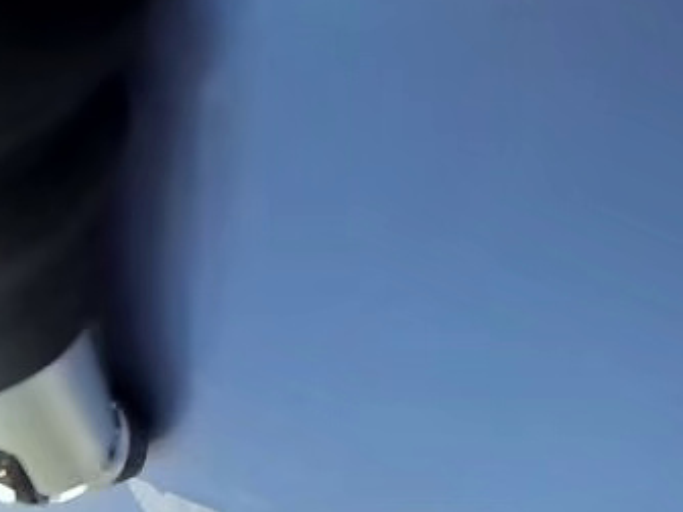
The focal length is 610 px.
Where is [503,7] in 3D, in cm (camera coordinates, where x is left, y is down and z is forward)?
(-0.9, -1.4, 4.0)

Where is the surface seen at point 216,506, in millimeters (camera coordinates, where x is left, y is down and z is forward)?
(17, 35, 83)

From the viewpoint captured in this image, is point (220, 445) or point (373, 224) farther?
point (220, 445)

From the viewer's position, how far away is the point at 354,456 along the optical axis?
0.068 metres

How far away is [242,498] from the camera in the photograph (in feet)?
0.262

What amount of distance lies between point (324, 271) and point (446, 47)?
20 millimetres

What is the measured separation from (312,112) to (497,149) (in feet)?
0.041

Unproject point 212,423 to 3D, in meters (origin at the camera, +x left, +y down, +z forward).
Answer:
(0.015, 0.020, 0.072)

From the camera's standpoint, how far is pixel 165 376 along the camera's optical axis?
0.224 ft

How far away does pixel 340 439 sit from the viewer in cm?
6.7

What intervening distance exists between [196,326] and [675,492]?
1.79 inches

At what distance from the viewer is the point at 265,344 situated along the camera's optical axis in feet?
0.201

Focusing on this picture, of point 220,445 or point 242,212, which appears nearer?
point 242,212

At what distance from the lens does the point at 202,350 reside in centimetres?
6.4

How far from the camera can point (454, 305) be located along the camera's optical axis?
0.053 metres

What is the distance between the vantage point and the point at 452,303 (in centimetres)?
5.3

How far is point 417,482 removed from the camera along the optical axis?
68mm

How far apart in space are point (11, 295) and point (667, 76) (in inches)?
1.96

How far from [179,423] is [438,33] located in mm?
53
